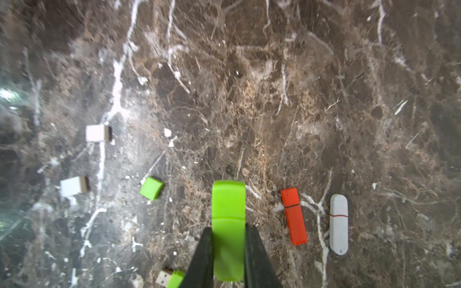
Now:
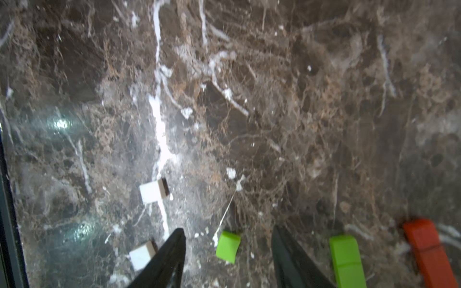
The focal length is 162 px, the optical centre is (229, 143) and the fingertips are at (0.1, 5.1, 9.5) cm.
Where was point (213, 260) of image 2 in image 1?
[137, 199]
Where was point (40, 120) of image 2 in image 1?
[6, 54]
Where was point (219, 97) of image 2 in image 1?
[170, 75]
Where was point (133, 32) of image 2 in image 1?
[114, 11]
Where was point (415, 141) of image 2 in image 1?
[295, 136]
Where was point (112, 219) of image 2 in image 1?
[52, 152]
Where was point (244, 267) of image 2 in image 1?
[161, 209]
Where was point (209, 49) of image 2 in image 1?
[170, 40]
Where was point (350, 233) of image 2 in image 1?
[246, 192]
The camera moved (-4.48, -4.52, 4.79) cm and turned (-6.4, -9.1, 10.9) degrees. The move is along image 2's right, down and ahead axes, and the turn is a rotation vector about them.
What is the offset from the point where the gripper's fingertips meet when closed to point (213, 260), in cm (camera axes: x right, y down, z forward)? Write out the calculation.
In image 1: (137, 199)
Lens distortion: small
With the camera's turn undone = (137, 199) rotated by (6.4, 9.1, -10.9) degrees = (180, 189)
Shift in y = 189 − 260 = -71 px
Pixels from centre = 189 − 143 = 46 px
Depth = (focal length × move down − pixels from centre × move ahead) ÷ shift = (162 × (-4.52) − 46 × 4.79) ÷ (-71) = (-732.24 − 220.34) ÷ (-71) = -952.58 ÷ (-71) = 13.4 cm
Right of the camera ≈ -1.3 cm
Down from the camera ≈ 9.1 cm
Offset = (right, down, depth) − fingertips = (-1.3, 9.1, 13.4) − (0.1, 5.1, 9.5) = (-1.4, 4.0, 3.9) cm
Between the fingers? no
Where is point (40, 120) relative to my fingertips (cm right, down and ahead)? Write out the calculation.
In image 1: (6, 54)
Lens distortion: small, but non-square pixels can throw off triangulation
Estimated depth ≈ 15.7 cm
Right of the camera ≈ -18.5 cm
Down from the camera ≈ -2.1 cm
Offset = (right, down, depth) − fingertips = (-18.5, -2.1, 15.7) − (0.1, 5.1, 9.5) = (-18.6, -7.2, 6.2) cm
Between the fingers? no
